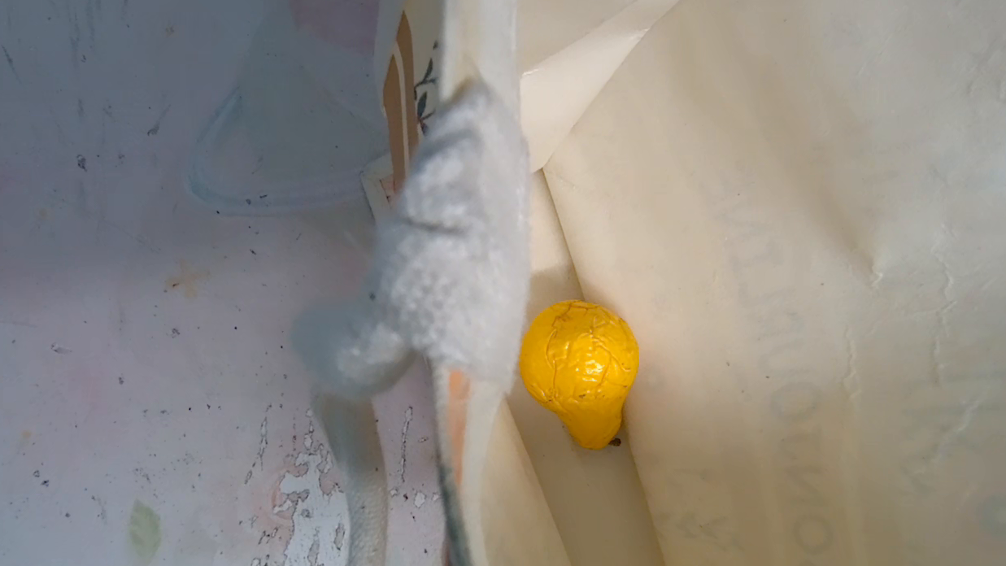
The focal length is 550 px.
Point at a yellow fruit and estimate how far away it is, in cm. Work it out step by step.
Pixel: (581, 346)
Endpoints: (561, 417), (595, 304)
Span in the image = sqrt((595 - 561)^2 + (417 - 304)^2) = 118 px
True span ≈ 6.0 cm
Depth = focal length * true span / span in the image = 550 * 6.0 / 118 = 28.0 cm
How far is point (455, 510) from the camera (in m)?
0.076
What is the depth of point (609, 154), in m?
0.270
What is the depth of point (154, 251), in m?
0.313
